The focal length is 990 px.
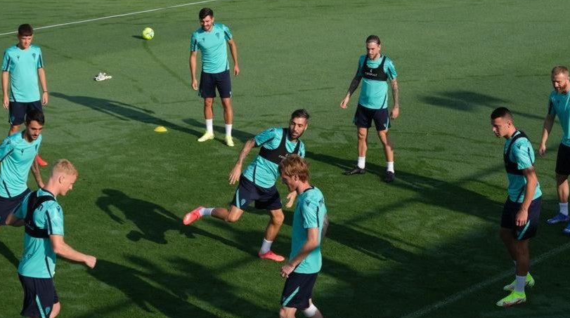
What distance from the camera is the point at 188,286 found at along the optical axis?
37.1 feet

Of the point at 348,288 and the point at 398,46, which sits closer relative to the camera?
the point at 348,288

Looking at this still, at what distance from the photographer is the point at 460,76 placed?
20538 mm

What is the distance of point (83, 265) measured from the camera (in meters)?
11.8

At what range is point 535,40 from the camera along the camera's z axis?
23390 mm

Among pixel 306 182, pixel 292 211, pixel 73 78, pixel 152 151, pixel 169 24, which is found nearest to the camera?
pixel 306 182

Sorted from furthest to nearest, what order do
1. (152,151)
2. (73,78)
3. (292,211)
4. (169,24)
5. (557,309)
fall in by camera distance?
(169,24)
(73,78)
(152,151)
(292,211)
(557,309)

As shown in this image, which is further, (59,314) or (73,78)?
(73,78)

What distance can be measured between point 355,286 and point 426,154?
5120mm

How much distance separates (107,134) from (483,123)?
257 inches

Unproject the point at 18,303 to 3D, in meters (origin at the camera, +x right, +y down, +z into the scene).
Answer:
(-2.91, 1.58, 10.74)

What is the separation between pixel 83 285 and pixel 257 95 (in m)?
8.61

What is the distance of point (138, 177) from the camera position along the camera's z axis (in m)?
14.8

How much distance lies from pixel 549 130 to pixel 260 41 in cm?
1127

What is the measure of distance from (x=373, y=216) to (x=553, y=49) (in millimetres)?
10790

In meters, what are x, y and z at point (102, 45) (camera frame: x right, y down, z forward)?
(-4.21, -2.64, 22.82)

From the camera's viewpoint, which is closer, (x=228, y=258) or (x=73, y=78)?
(x=228, y=258)

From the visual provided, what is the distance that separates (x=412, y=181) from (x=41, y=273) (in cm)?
727

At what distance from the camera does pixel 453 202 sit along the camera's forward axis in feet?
46.0

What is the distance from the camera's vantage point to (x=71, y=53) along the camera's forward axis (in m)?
22.1

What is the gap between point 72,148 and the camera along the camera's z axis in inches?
634

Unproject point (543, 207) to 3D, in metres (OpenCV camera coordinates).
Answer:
(3.57, 0.67, 13.93)

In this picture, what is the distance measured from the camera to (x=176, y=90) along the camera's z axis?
19.6m
